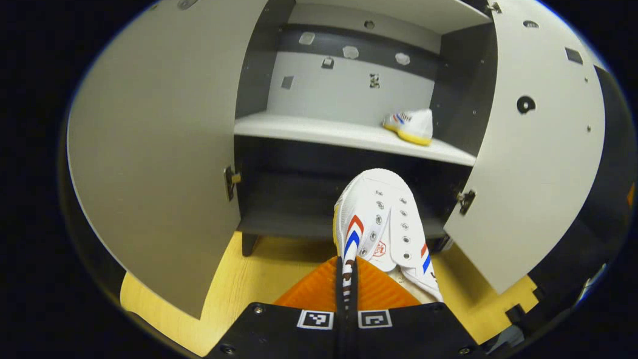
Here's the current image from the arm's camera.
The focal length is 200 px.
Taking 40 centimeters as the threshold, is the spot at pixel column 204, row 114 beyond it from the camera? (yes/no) No.
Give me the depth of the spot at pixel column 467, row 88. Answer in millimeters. Approximately 301 millimeters.
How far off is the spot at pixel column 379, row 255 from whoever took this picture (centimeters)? Approximately 15.0 centimeters.
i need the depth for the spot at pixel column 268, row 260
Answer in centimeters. Approximately 39.2 centimeters.
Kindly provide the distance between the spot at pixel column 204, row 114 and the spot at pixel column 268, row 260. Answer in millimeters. Approximately 356 millimeters.
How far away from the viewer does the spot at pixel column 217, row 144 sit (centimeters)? Approximately 22.9 centimeters.
